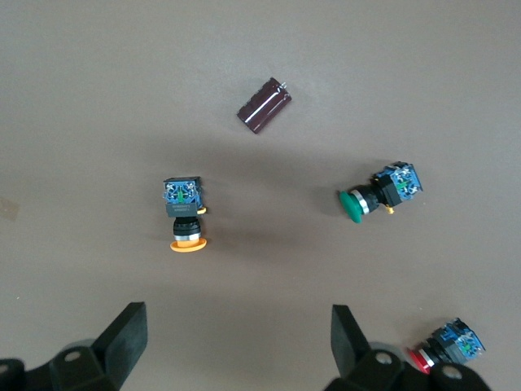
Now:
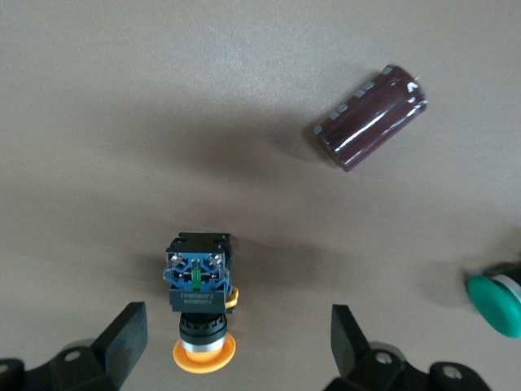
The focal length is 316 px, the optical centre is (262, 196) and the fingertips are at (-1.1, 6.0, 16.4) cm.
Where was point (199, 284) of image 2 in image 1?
[182, 200]
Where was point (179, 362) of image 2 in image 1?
[173, 248]
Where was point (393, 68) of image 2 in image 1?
[271, 78]
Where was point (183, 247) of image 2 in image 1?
[172, 179]
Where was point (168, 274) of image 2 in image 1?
[165, 195]
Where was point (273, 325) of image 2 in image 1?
[230, 233]
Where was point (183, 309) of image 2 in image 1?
[174, 215]
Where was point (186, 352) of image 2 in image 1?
[177, 243]
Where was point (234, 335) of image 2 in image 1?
[206, 240]
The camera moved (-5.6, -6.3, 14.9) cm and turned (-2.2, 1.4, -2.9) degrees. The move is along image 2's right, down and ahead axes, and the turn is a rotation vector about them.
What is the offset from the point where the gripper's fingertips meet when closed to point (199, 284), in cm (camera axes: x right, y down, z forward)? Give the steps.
In image 1: (182, 200)
Lens distortion: small
Without the rotation = (182, 200) rotated by (2.2, -1.4, 2.9) degrees = (174, 184)
Parallax in y = 184 − 284 = -100 px
Pixels from centre = 184 − 196 = -12 px
Depth = (focal length × move down − pixels from centre × move ahead) / parallax = (316 × (-6.3) − (-12) × 14.9) / (-100) = (-1990.8 − (-178.8)) / (-100) = -1812 / (-100) = 18.1 cm
Right of the camera = (x − centre x) × depth / focal length = (199 − 262) × 18.1 / 316 = -3.6 cm
Down from the camera = (y − centre y) × depth / focal length = (284 − 196) × 18.1 / 316 = 5.0 cm
From the fingertips = (right, down, depth) − fingertips = (-3.6, 5.0, 18.1) − (-1.1, 6.0, 16.4) = (-2.5, -1.0, 1.7) cm
Is that point where the fingertips would close? no
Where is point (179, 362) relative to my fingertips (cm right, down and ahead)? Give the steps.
In image 1: (173, 248)
Lens distortion: small
Without the rotation = (173, 248) rotated by (2.2, -1.4, 2.9) degrees = (163, 231)
Parallax in y = 231 − 362 = -131 px
Pixels from centre = 231 − 196 = 35 px
Depth = (focal length × move down − pixels from centre × move ahead) / parallax = (316 × (-6.3) − 35 × 14.9) / (-131) = (-1990.8 − 521.5) / (-131) = -2512.3 / (-131) = 19.2 cm
Right of the camera = (x − centre x) × depth / focal length = (179 − 262) × 19.2 / 316 = -5.0 cm
Down from the camera = (y − centre y) × depth / focal length = (362 − 196) × 19.2 / 316 = 10.1 cm
From the fingertips = (right, down, depth) − fingertips = (-5.0, 10.1, 19.2) − (-1.1, 6.0, 16.4) = (-3.9, 4.1, 2.8) cm
Is that point where the fingertips would close? no
